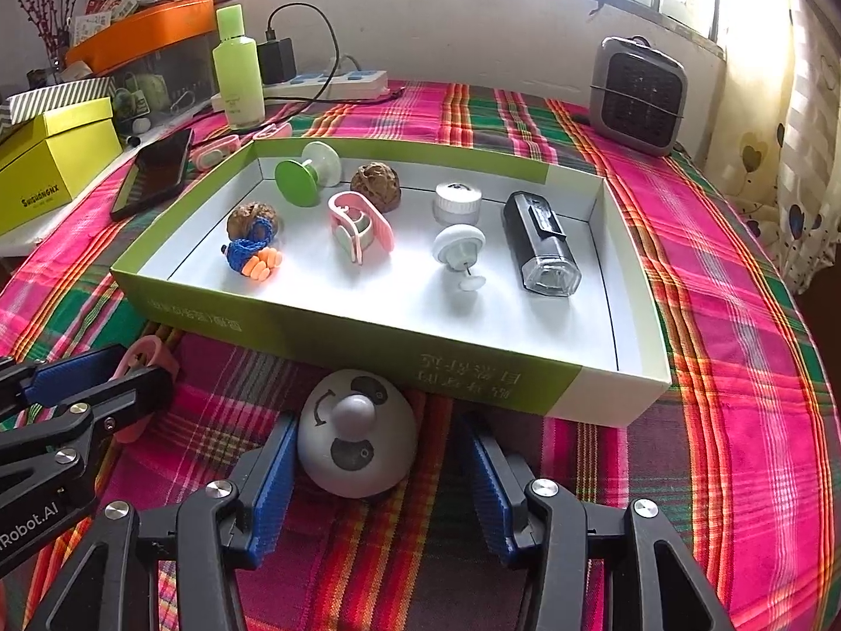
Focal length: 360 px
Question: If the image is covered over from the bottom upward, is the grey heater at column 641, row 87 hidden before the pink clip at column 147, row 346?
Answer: No

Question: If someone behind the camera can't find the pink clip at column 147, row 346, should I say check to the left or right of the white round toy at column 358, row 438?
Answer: Left

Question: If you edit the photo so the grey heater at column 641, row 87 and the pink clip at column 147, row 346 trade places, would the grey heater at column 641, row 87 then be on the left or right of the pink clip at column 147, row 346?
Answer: Left

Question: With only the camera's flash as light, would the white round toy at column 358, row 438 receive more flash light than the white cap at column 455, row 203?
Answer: Yes

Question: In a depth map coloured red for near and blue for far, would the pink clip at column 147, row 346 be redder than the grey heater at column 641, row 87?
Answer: Yes

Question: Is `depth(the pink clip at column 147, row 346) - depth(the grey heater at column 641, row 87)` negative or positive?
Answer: Negative

